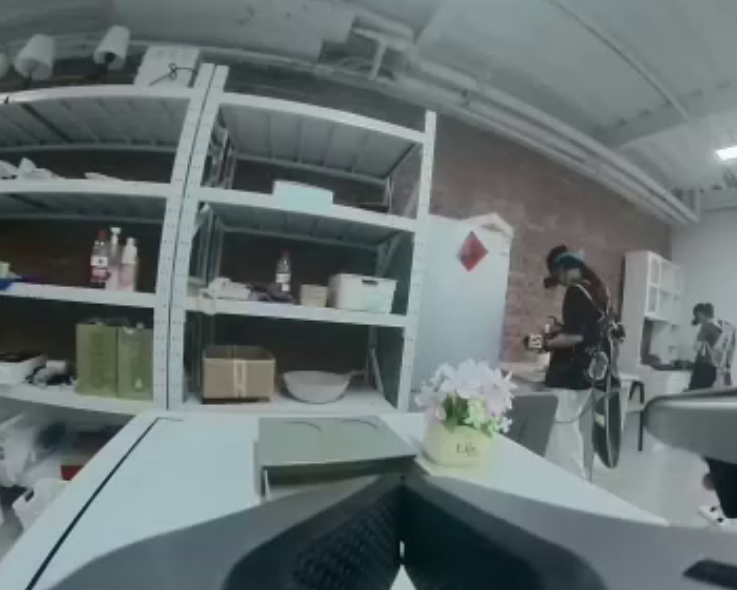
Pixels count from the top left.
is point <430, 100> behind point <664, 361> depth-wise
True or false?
false
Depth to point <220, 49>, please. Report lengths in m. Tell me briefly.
About 1.57 metres.
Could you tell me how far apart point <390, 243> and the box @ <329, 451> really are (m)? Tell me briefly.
1.45 metres
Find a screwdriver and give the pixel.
I'd need a view that shows the screwdriver, and this one doesn't.
